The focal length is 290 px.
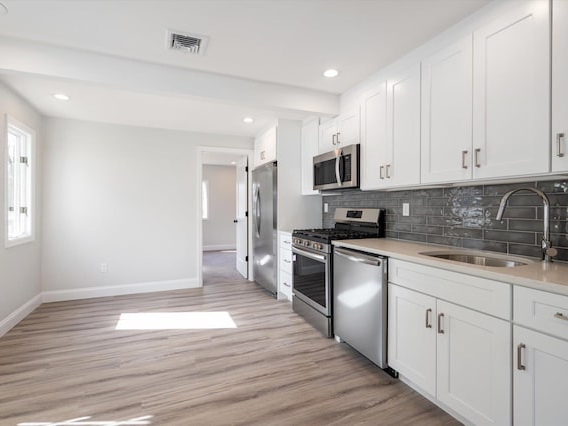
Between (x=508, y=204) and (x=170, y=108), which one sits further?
(x=170, y=108)

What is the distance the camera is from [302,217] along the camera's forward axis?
156 inches

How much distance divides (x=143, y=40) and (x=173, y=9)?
17.9 inches

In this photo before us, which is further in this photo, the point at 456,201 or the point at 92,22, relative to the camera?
the point at 456,201

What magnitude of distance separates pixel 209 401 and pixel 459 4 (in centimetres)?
287

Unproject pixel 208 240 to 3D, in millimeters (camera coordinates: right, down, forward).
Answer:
(-2224, 809, 8434)

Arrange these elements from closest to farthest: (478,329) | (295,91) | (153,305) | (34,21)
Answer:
(478,329)
(34,21)
(295,91)
(153,305)

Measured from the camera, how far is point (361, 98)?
2813 millimetres

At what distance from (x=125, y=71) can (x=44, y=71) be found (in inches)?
21.3

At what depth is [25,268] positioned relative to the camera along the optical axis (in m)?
3.17

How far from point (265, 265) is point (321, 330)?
1569 millimetres

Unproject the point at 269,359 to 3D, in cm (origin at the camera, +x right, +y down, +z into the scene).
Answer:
(-12, 117, 232)

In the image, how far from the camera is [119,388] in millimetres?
1922

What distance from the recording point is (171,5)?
5.63ft

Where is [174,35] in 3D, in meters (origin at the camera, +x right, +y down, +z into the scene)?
(-0.77, -1.24, 2.00)

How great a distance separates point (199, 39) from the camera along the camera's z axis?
206 cm

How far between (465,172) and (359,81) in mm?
1426

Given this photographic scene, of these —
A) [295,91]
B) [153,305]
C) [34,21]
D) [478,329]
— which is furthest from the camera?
[153,305]

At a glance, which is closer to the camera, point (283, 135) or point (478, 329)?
point (478, 329)

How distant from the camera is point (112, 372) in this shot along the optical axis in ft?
6.91

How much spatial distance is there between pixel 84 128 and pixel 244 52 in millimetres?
2841

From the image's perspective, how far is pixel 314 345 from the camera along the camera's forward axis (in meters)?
2.57

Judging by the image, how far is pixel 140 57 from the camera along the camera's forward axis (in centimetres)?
228
